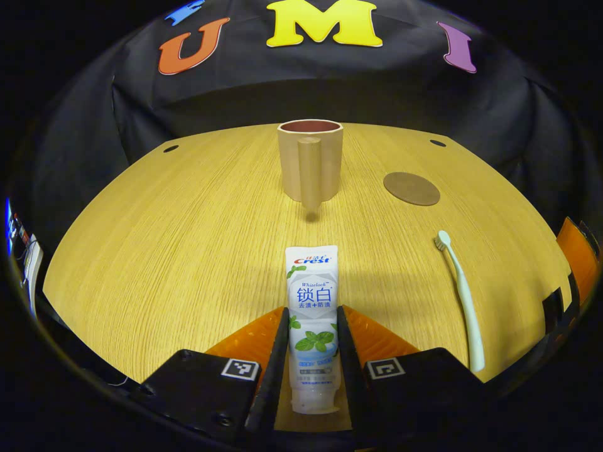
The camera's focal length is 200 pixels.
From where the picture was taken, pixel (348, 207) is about 10in away.
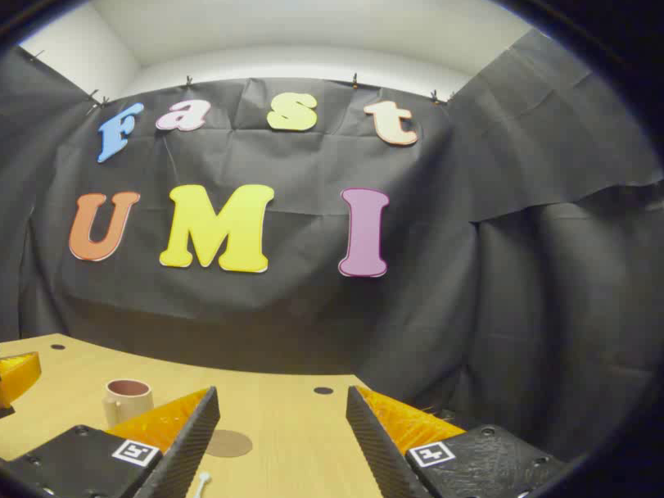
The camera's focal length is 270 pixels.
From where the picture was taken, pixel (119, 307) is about 25in away.
